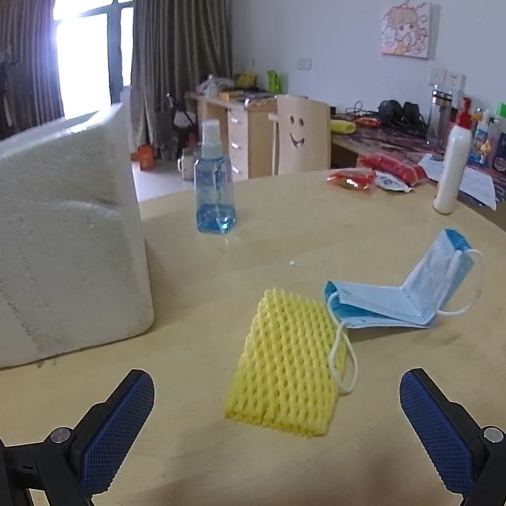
Query: From where this photo was taken, how far away is the blue face mask? Tell me briefly.
Result: About 0.25 metres.
Query: Planning a pinch grasp: is the blue spray bottle narrower than the 0.06 metres finger gap? Answer yes or no.
Result: yes
Query: How far apart, point to point, are the white foam box at (31, 248) and the blue face mask at (399, 291)? Tell me briefly.
Result: Straight line: 0.28 metres.
Query: Which is closest to the camera between the round wooden table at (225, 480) and the blue spray bottle? Answer in a sentence.
Result: The round wooden table is nearer the lens.
